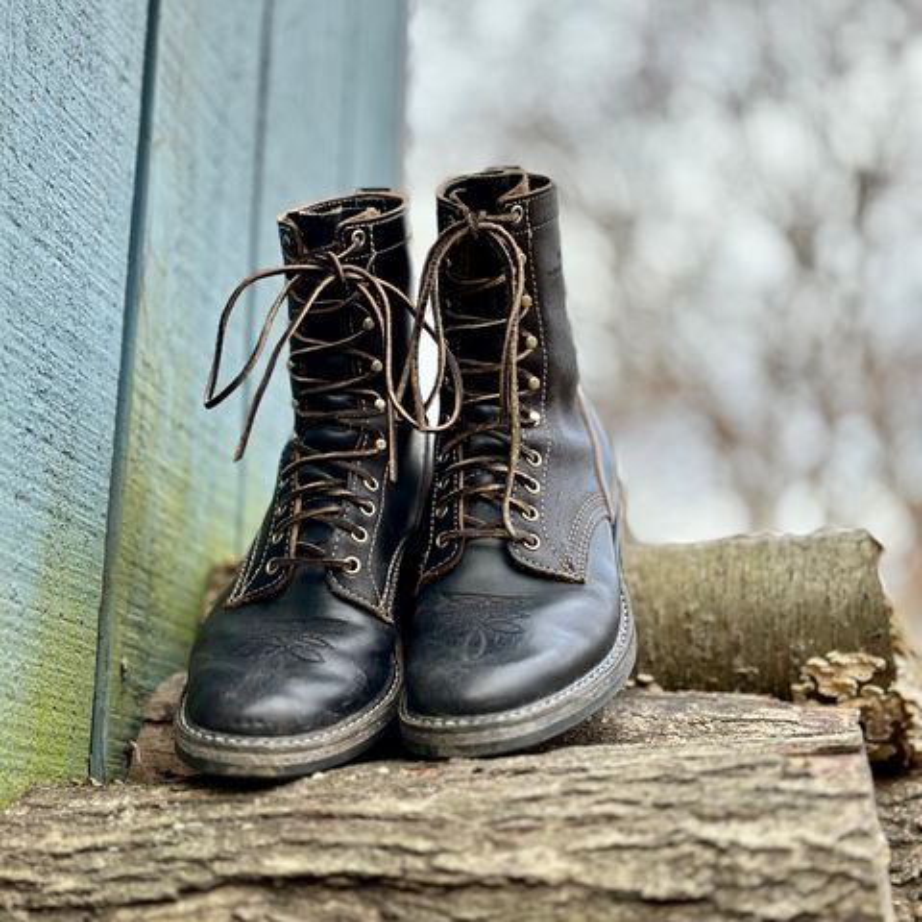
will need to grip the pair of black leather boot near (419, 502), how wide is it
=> roughly 20.4 cm
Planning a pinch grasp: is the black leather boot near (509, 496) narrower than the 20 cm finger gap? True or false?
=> True.
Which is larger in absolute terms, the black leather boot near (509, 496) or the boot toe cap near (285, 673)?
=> The black leather boot, by longest dimension.
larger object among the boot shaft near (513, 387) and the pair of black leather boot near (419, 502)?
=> my pick is the pair of black leather boot
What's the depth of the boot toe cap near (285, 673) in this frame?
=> It's about 89.0 cm away.
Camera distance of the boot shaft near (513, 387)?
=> It's roughly 95.9 cm from the lens.
